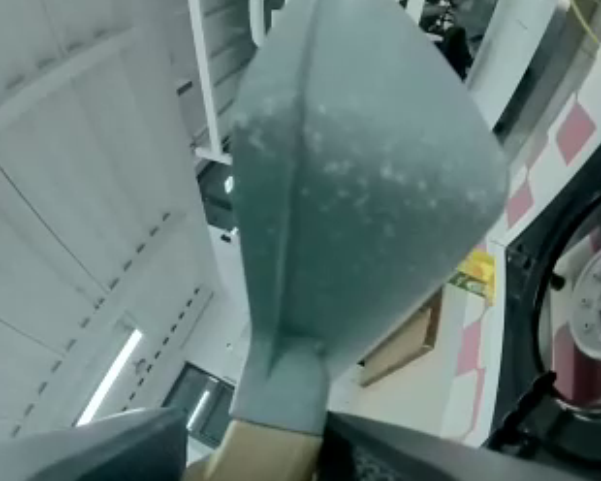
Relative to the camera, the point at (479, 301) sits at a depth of 0.41 metres.
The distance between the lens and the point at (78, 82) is 1.43 metres.
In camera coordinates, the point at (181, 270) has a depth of 3.46 metres.
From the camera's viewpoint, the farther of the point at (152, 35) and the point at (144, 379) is the point at (144, 379).
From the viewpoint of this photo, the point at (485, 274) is 0.33 metres away.
